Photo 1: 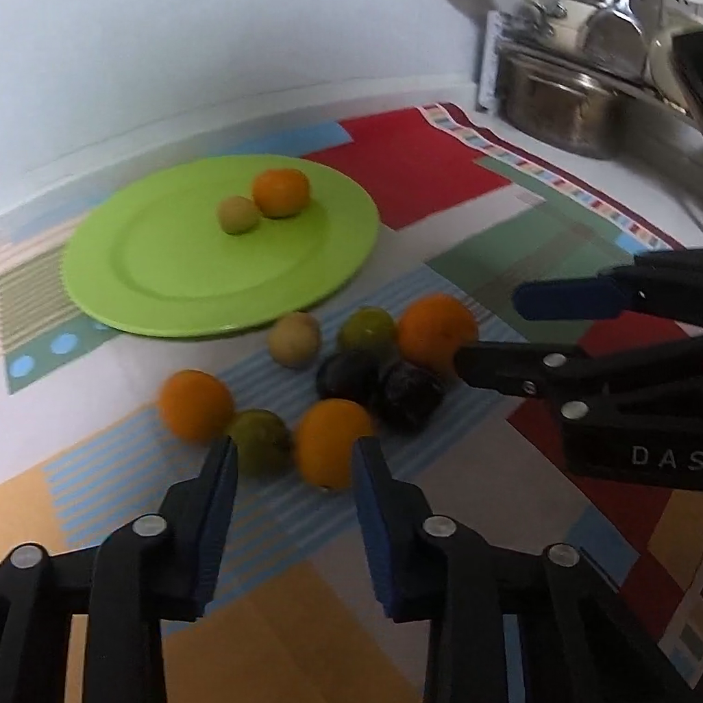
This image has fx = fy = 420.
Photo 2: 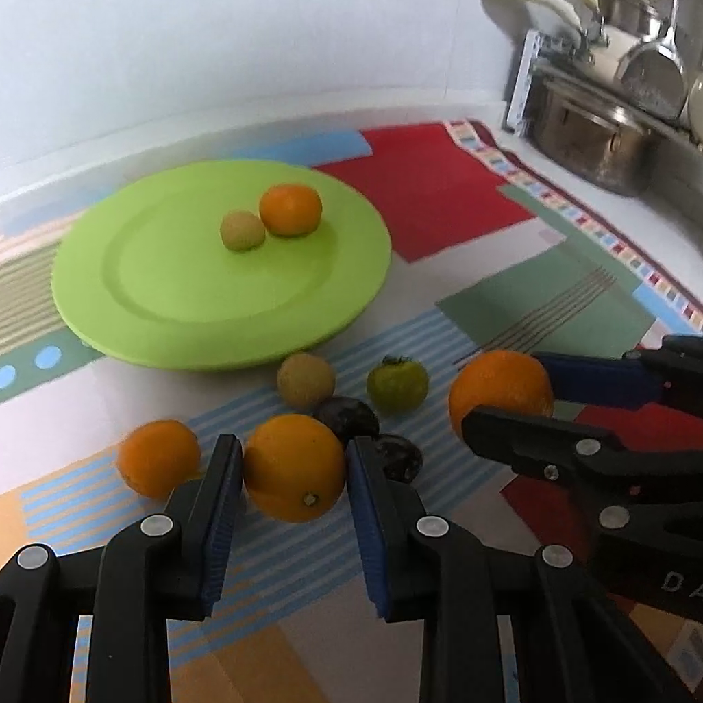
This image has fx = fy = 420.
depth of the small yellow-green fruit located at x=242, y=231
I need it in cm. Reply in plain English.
I'd say 25.7 cm.
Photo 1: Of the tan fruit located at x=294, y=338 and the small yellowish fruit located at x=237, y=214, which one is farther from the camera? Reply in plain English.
The small yellowish fruit is further.
